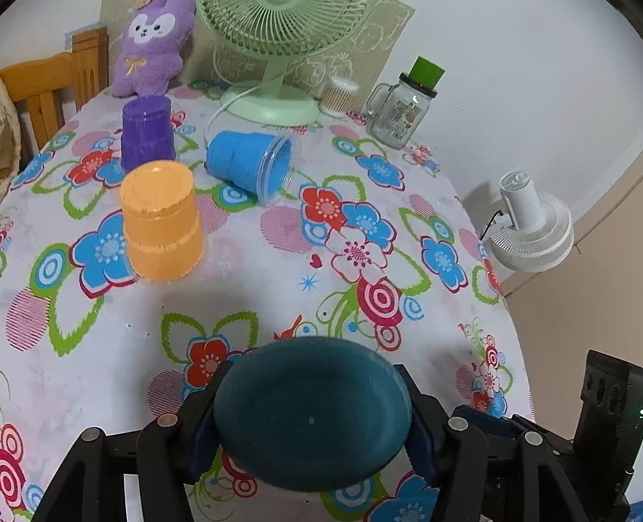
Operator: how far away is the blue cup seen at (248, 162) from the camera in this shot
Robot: Close to 24.5 cm.
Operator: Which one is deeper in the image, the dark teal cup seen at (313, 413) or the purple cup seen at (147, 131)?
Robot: The purple cup lies farther out.
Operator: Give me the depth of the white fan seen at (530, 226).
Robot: 60.9 cm or so.
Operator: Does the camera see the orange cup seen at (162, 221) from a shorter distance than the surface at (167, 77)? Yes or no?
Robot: yes
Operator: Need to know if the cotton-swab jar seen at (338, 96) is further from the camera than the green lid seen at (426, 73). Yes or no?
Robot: yes
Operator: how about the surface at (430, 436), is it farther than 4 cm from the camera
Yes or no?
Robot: yes
